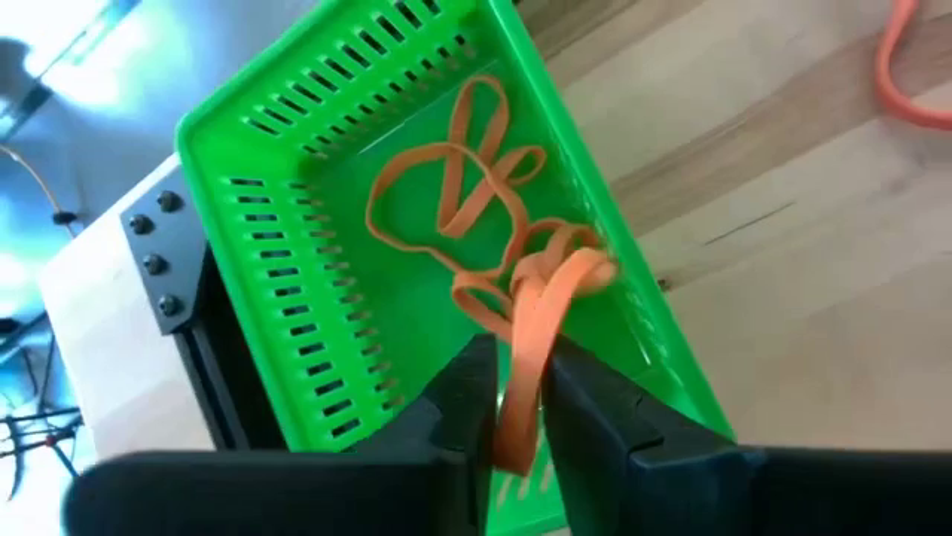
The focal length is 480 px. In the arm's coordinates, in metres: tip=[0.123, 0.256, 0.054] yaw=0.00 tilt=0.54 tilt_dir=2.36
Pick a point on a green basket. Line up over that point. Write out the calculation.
Green basket: pixel (342, 255)
Spot straight below the gripper: (577, 331)
Offset right in the image ≈ -0.089 m
Offset up in the image ≈ 0.028 m
Image right, in the arm's axes = (cos(yaw), sin(yaw)) = (cos(0.00), sin(0.00)) = (1.000, 0.000)
Image up, in the arm's axes = (-sin(yaw), cos(yaw)) = (0.000, 1.000)
Move = offset right × image right + offset up × image up = -0.089 × (1.000, 0.000) + 0.028 × (0.000, 1.000) = (-0.089, 0.028) m
New position = tip + move = (0.123, 0.256) + (-0.089, 0.028) = (0.034, 0.284) m
Length of the move = √((-0.089)² + 0.028²) = 0.093 m
Lined up already (within 0.02 m)? 0.093 ≥ 0.02, so no
